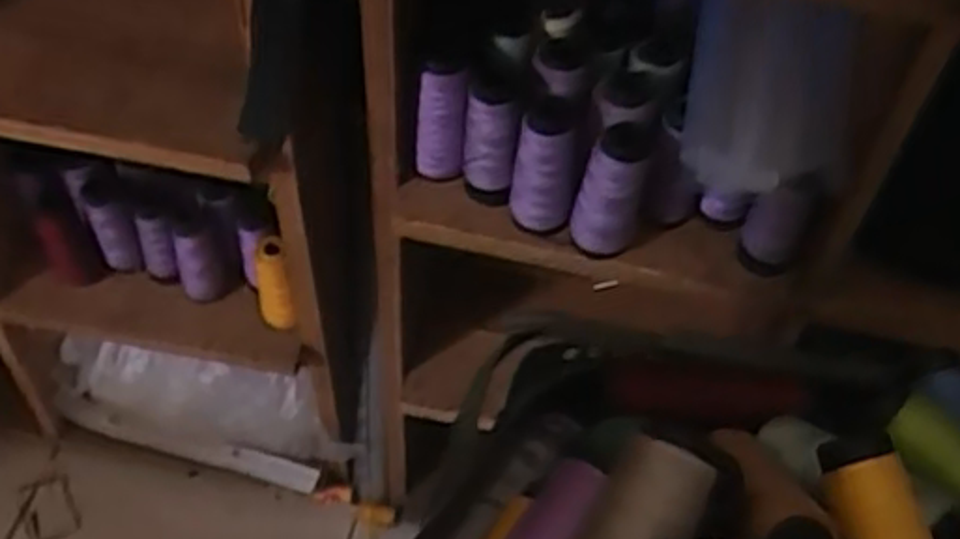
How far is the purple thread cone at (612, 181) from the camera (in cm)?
76.9
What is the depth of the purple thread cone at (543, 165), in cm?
77.2
